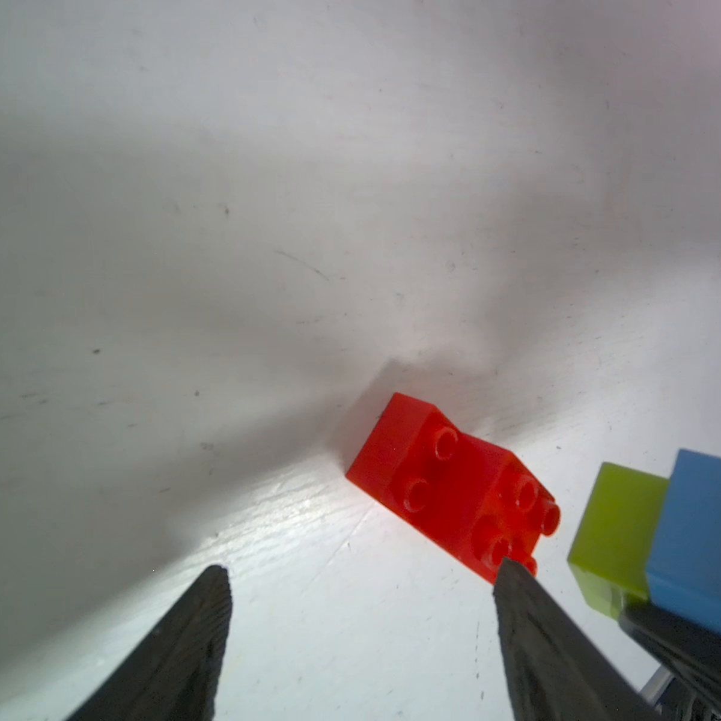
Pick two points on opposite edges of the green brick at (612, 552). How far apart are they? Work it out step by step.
Real size ≈ 4.3 cm
Edges: (601, 613), (628, 468)
Size in the image = √((628 − 601)² + (613 − 468)²) = 147 px
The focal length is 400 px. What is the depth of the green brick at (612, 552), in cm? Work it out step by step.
Depth = focal length × real size / size in the image = 400 × 4.3 / 147 = 11.7 cm
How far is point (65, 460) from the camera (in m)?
0.088
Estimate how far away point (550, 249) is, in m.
0.169
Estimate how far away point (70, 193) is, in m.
0.083
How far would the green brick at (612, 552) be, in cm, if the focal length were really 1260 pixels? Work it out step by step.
Depth = focal length × real size / size in the image = 1260 × 4.3 / 147 = 36.9 cm
